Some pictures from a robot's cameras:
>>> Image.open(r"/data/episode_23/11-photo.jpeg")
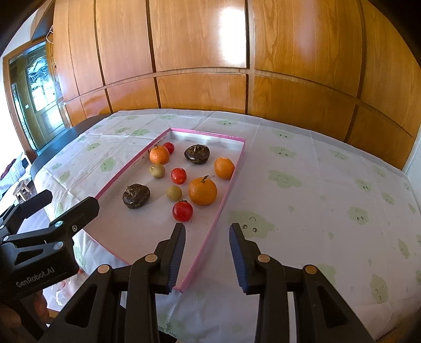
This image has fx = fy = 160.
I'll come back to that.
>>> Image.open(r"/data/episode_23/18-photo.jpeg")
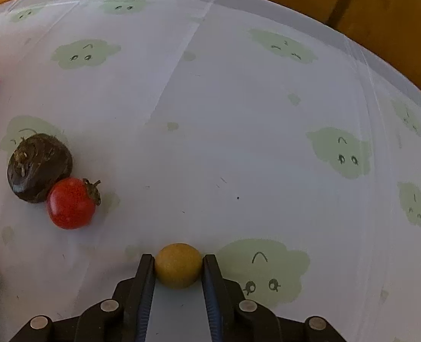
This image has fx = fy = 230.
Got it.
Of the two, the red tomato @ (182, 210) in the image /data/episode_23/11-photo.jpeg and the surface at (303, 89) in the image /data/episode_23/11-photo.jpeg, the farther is the surface at (303, 89) in the image /data/episode_23/11-photo.jpeg.
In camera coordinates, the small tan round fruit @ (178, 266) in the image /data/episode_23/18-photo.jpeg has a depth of 10.3 cm.
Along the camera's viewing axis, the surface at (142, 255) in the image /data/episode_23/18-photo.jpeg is 11.5 cm out.
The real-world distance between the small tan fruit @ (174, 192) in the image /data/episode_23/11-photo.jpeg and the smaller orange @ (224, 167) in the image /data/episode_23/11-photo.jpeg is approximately 8.9 cm.
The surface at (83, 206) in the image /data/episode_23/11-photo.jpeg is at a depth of 10.0 cm.
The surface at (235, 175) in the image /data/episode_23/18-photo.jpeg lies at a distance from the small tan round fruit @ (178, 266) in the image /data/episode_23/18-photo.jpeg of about 6.6 cm.
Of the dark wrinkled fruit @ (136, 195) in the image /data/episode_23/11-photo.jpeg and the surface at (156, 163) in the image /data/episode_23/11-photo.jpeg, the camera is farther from the surface at (156, 163) in the image /data/episode_23/11-photo.jpeg.
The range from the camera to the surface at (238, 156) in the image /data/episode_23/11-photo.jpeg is 32.5 cm.
